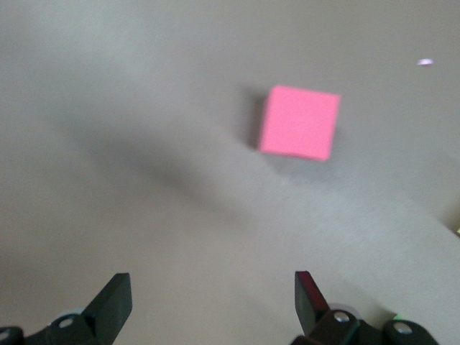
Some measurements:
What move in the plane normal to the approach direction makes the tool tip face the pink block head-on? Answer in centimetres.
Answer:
Right: 7.3 cm / up: 10.0 cm
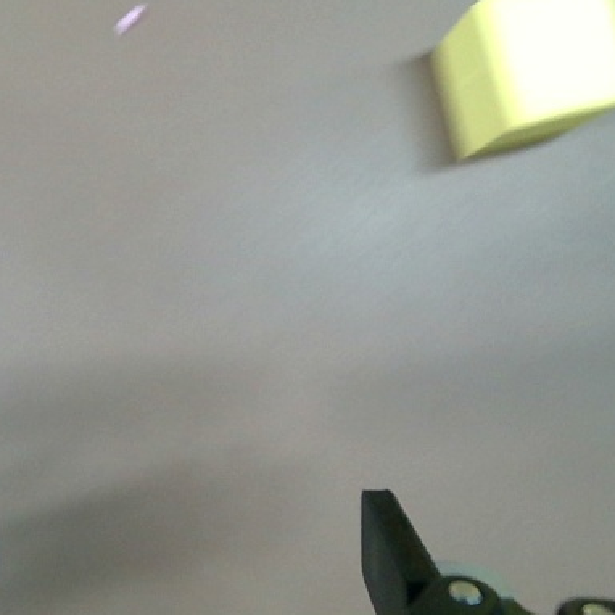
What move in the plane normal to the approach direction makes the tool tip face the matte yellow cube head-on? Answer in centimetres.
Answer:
Right: 16.2 cm / up: 14.4 cm
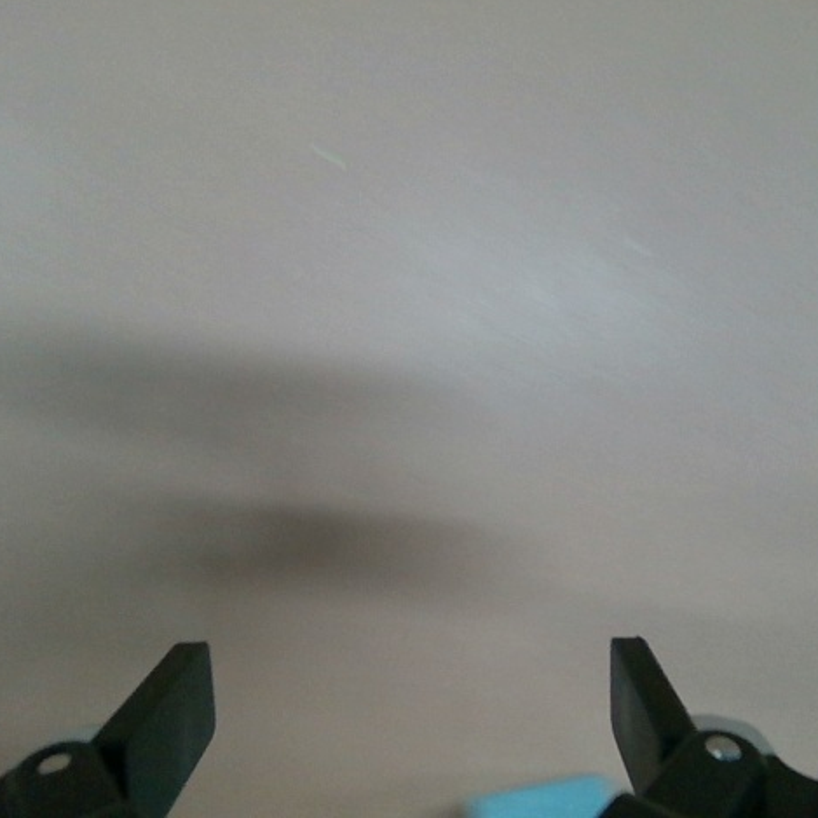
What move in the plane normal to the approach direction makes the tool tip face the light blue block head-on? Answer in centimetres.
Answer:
Right: 7.7 cm / down: 13.6 cm
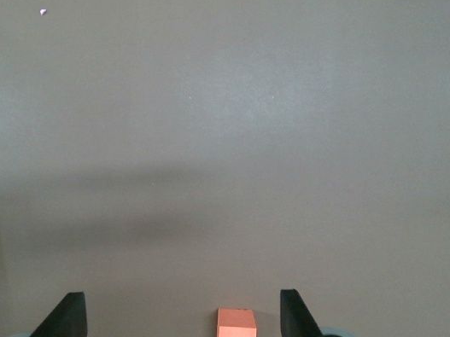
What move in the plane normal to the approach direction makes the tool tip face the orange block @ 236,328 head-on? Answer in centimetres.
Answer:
Right: 6.5 cm / down: 23.7 cm
